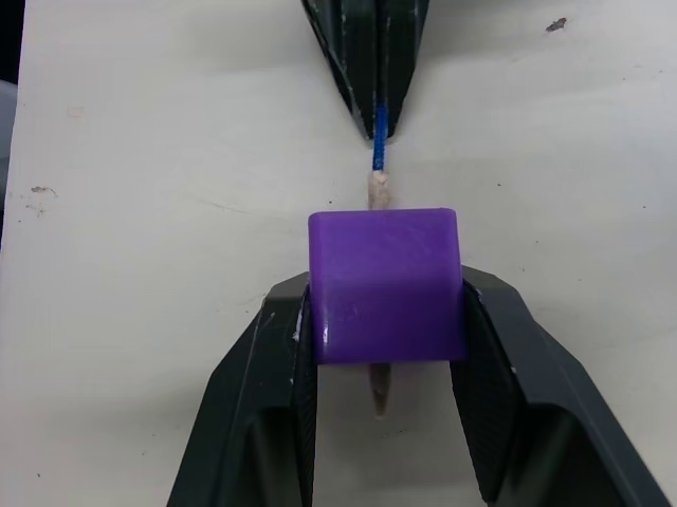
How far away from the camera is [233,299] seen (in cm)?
10.3

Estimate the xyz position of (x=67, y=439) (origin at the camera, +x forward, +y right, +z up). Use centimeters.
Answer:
(9.5, -6.3, -4.4)

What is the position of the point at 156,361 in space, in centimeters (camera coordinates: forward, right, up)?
(9.9, -4.4, -2.7)

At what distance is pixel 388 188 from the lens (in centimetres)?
10.8

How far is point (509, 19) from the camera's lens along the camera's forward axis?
0.12m

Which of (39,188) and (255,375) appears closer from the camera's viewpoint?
(255,375)

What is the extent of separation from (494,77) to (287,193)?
6.8 cm

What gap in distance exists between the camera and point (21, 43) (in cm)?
13.0

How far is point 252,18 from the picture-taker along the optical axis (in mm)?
128

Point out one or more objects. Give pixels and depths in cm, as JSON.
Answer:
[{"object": "clamped block", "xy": [387, 286], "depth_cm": 7.7}]

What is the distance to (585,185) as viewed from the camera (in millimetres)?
108

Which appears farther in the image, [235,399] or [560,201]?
[560,201]

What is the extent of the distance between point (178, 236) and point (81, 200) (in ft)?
0.10

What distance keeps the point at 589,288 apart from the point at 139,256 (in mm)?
113

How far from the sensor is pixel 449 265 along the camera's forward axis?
0.08 m

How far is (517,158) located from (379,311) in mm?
64

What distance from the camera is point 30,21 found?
0.13 m

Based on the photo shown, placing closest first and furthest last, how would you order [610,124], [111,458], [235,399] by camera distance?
[235,399]
[111,458]
[610,124]
